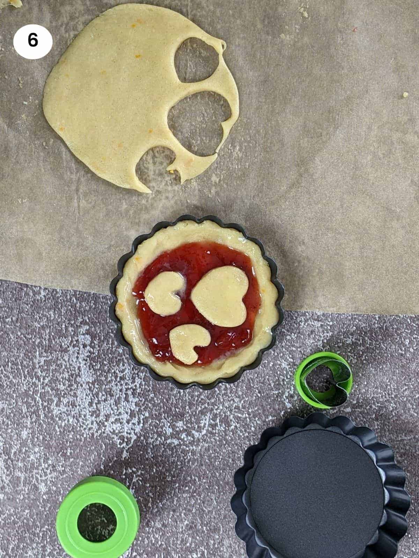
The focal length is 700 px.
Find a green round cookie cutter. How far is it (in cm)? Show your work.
Pixel: (338, 378)
Opposite edges: (306, 358), (345, 402)
Apparent size = √((345 − 306)² + (402 − 358)²) = 59 px
True size ≈ 3.6 cm
Depth = focal length × true size ÷ apparent size = 700 × 3.6 ÷ 59 = 42.7 cm
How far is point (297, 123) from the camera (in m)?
0.434
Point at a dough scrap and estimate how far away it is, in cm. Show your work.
Pixel: (130, 91)
Opposite edges: (85, 163), (178, 14)
Apparent size = √((178 − 85)² + (163 − 14)²) = 176 px
True size ≈ 10.8 cm
Depth = focal length × true size ÷ apparent size = 700 × 10.8 ÷ 176 = 43.0 cm
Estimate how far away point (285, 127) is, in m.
0.434
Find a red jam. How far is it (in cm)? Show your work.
Pixel: (188, 313)
Opposite edges: (168, 361), (222, 245)
Apparent size = √((222 − 168)² + (361 − 245)²) = 128 px
True size ≈ 7.6 cm
Depth = focal length × true size ÷ apparent size = 700 × 7.6 ÷ 128 = 41.6 cm
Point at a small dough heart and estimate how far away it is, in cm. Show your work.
Pixel: (222, 296)
Opposite edges: (221, 326), (223, 265)
Apparent size = √((223 − 221)² + (326 − 265)²) = 61 px
True size ≈ 3.6 cm
Depth = focal length × true size ÷ apparent size = 700 × 3.6 ÷ 61 = 41.3 cm
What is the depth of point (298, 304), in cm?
43.9
